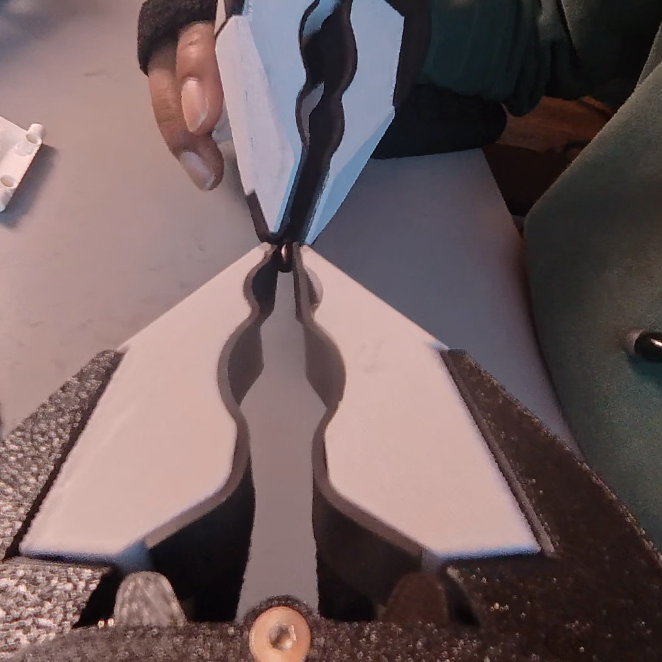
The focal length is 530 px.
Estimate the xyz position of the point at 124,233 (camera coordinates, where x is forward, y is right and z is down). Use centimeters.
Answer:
(23.5, -9.7, -4.5)

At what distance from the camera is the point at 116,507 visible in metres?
0.07

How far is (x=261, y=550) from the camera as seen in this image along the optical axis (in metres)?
0.18

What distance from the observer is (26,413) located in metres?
0.18

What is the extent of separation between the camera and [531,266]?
1.023 ft

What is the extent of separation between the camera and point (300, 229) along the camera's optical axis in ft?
0.51

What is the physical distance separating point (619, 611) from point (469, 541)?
0.055 ft

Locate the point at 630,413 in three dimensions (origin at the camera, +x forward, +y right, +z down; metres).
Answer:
(0.238, 0.127, 0.035)

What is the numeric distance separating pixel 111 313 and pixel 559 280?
0.23m

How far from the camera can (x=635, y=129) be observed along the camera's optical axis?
0.885 feet

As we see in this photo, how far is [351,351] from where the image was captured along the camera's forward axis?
9.8cm

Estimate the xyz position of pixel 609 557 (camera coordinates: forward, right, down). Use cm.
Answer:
(6.8, 3.3, 2.7)

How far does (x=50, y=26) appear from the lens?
304 millimetres

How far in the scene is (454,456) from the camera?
0.08 m

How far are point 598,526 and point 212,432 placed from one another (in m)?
0.05
